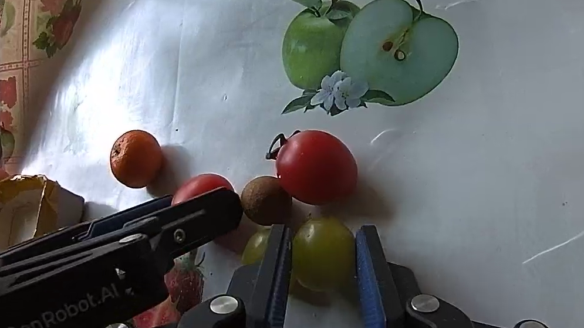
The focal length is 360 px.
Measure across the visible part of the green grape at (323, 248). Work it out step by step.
Physical size: about 2.8 cm
Opposite edges: (323, 292), (324, 216)
Apparent size = sqrt((324 - 323)^2 + (292 - 216)^2) = 76 px
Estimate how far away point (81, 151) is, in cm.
26.7
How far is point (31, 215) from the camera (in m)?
0.270
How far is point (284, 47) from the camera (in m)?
0.194
